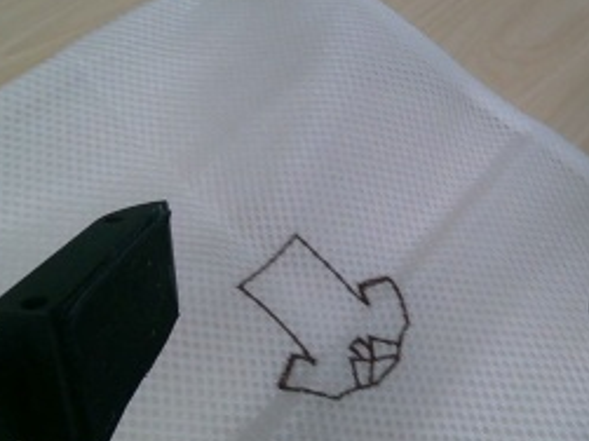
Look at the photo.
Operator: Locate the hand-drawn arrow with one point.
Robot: (329, 334)
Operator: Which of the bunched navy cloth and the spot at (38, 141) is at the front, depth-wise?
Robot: not visible
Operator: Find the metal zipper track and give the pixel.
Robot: not found
